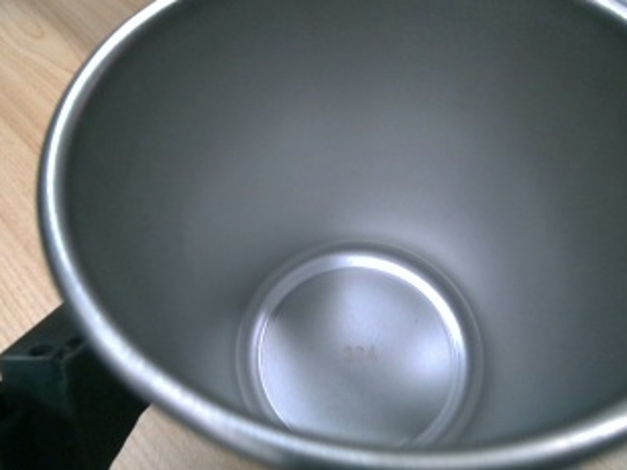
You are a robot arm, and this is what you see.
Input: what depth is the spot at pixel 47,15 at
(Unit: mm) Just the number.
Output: 255
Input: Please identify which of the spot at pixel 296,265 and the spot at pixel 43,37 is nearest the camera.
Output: spot at pixel 296,265
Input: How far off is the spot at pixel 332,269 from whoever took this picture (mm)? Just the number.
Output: 130
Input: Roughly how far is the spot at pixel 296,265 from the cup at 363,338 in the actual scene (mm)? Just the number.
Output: 28
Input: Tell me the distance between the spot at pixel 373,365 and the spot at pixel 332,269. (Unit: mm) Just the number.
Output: 30
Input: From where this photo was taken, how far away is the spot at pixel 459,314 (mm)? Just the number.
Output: 115
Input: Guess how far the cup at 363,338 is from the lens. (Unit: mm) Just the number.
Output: 119
